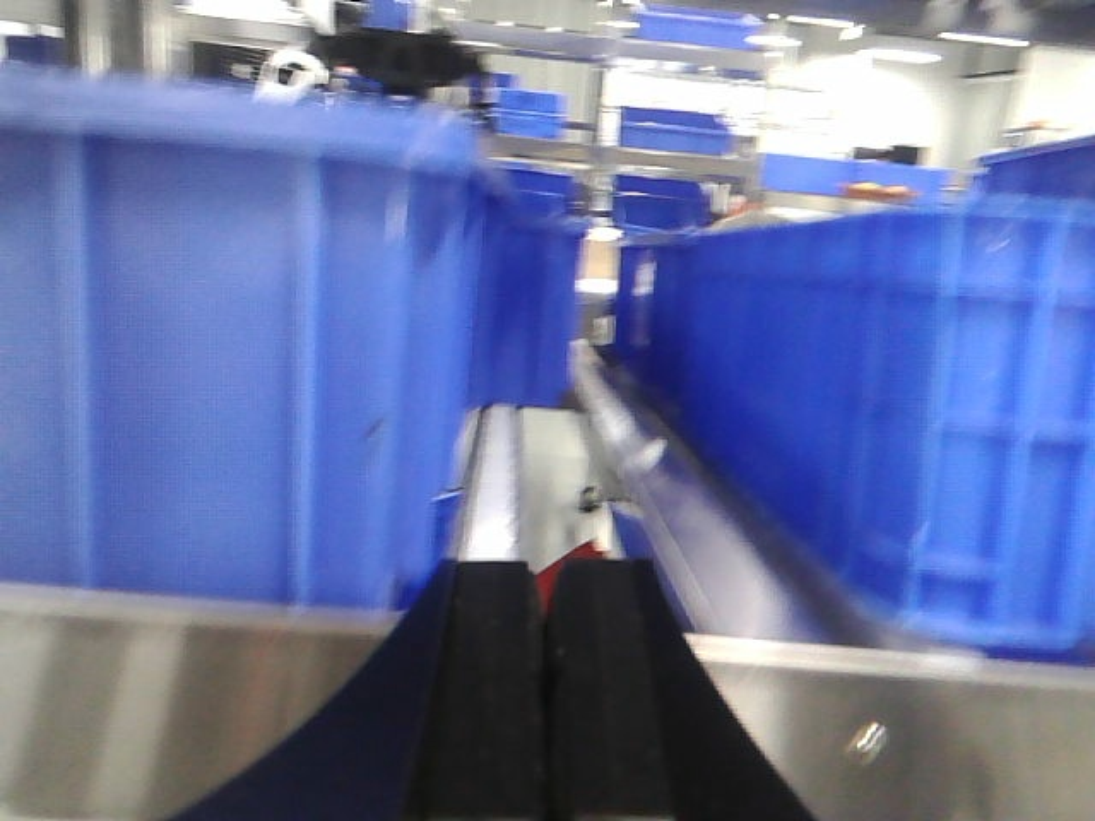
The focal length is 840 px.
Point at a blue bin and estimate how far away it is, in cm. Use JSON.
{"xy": [236, 283], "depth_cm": 24.8}
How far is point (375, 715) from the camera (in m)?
0.081
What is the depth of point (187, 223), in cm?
24.3
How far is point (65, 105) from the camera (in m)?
0.227
